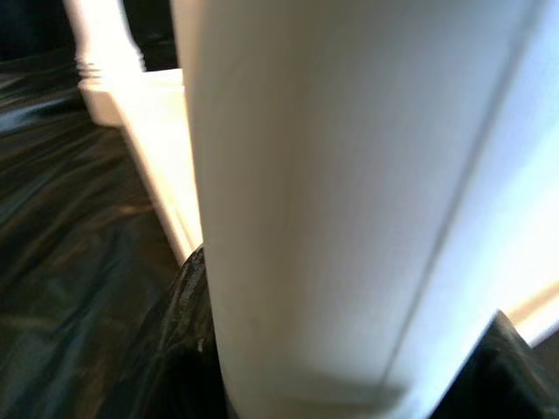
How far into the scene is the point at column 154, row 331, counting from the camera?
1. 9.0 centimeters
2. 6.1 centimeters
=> 2.
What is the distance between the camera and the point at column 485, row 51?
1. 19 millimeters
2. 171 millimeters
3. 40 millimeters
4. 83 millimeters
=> 3.
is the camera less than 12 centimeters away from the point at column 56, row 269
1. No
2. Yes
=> 1.
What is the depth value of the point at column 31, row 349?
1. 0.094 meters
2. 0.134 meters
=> 2.
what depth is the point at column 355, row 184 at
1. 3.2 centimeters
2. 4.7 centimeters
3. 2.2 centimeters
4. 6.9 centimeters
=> 2.
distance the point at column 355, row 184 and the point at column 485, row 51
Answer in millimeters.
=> 21 millimeters
